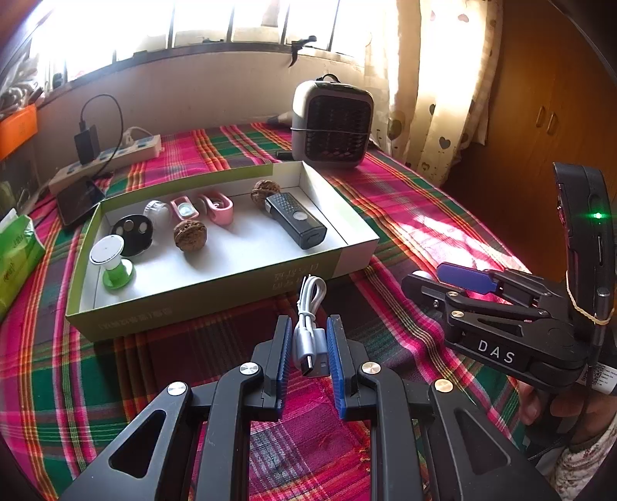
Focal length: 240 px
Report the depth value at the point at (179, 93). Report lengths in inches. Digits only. 15.0
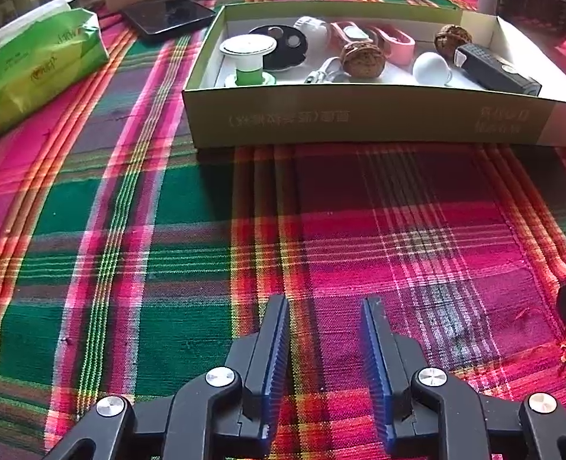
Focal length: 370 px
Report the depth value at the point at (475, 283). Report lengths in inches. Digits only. 5.2
